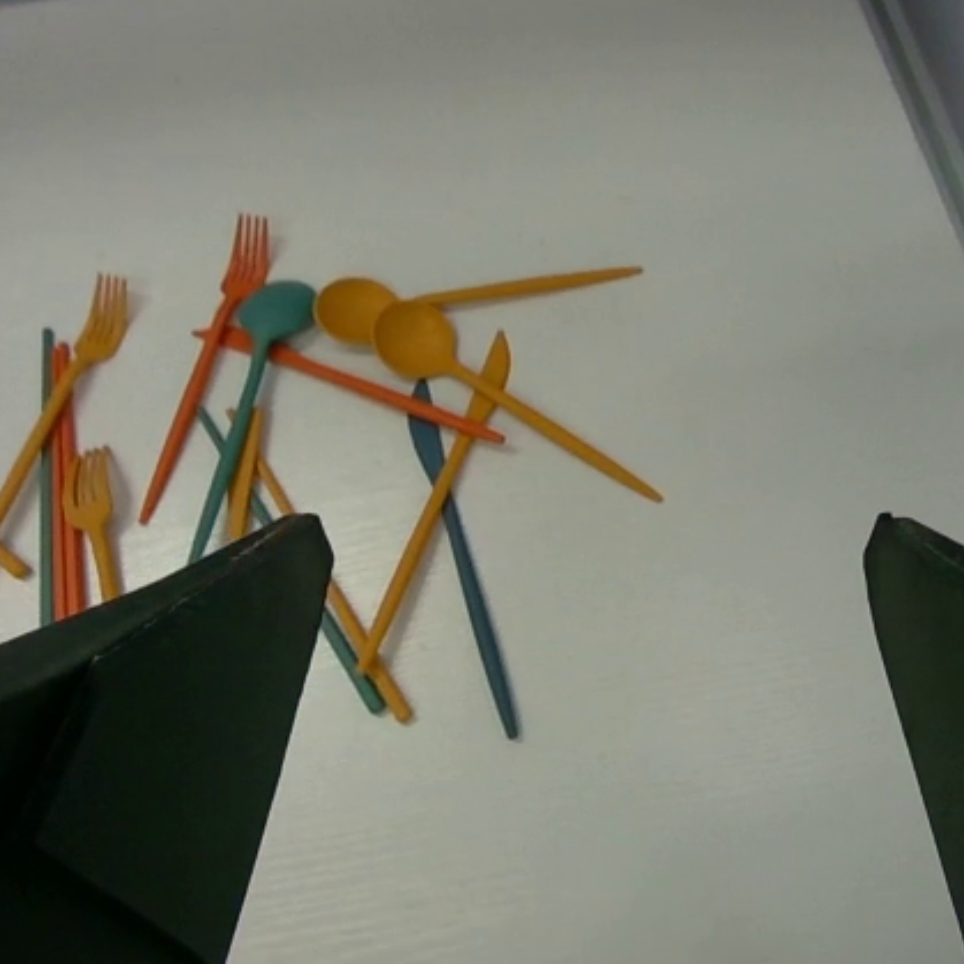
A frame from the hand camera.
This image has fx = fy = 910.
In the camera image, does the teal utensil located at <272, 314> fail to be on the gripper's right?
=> Yes.
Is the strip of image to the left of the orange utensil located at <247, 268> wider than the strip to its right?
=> No.
